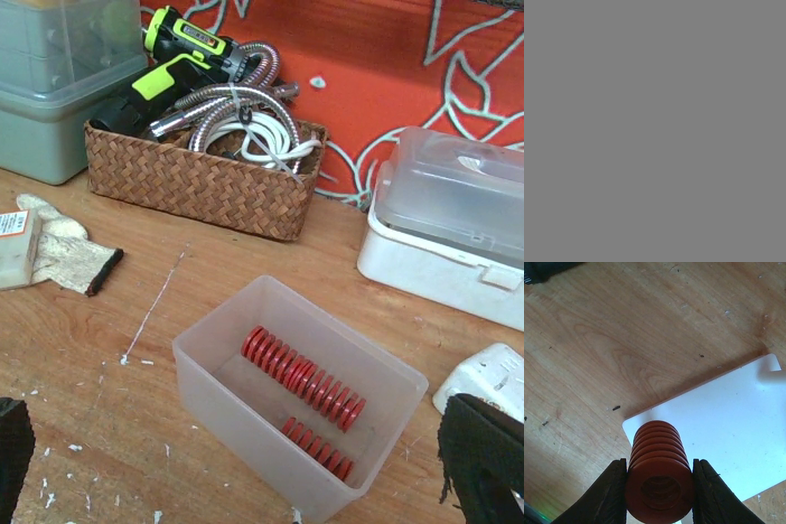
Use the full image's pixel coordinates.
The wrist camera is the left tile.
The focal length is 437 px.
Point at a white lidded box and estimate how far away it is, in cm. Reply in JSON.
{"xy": [480, 240], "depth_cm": 40.7}
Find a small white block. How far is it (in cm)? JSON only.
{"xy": [496, 381], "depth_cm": 32.0}
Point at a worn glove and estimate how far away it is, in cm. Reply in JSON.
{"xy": [44, 252], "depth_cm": 42.0}
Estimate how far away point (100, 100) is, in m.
0.51
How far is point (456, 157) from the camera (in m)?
0.42
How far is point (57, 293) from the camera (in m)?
0.40
